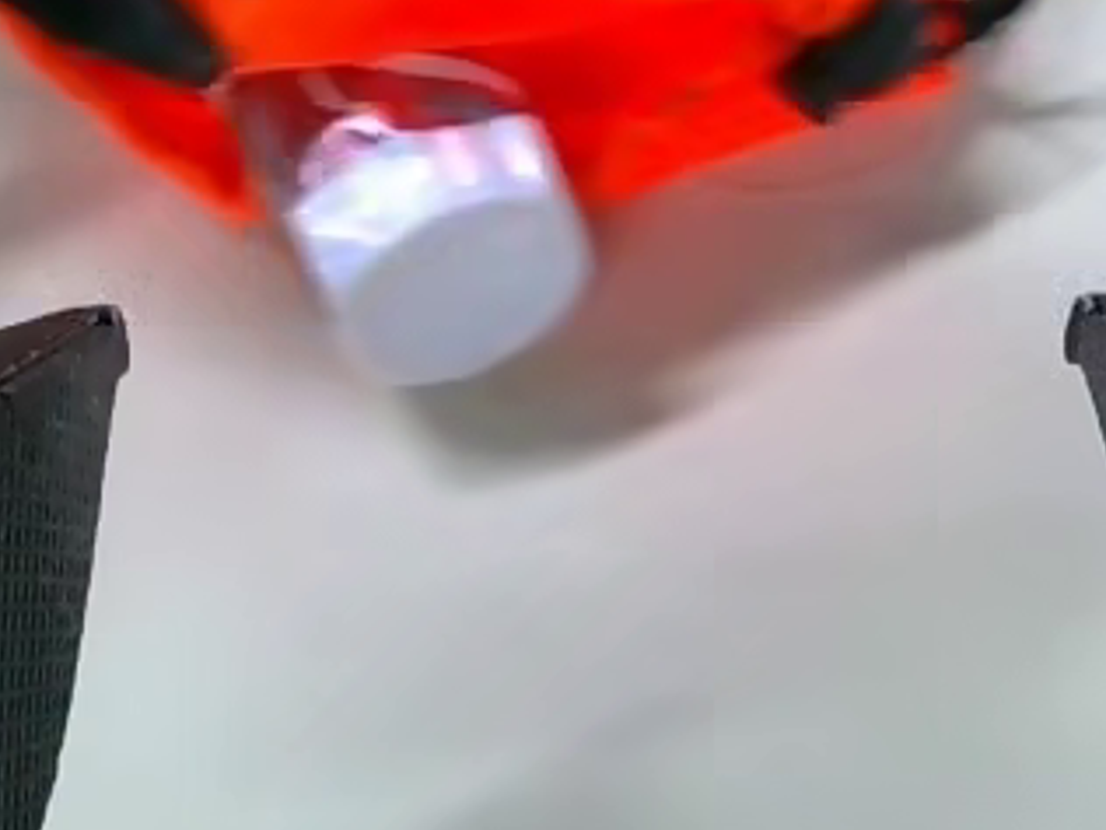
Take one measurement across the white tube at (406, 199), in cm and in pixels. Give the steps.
True size ≈ 3.2 cm
Edges: (298, 258), (544, 124)
Size in pixels = √((544 - 298)² + (258 - 124)²) = 280 px
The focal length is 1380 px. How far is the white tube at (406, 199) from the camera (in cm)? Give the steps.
Distance = focal length · true size / size in pixels = 1380 · 3.2 / 280 = 15.8 cm
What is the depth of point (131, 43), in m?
0.142
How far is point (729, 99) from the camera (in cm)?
17.9
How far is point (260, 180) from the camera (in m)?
0.166
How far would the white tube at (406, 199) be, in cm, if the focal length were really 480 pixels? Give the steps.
Distance = focal length · true size / size in pixels = 480 · 3.2 / 280 = 5.5 cm
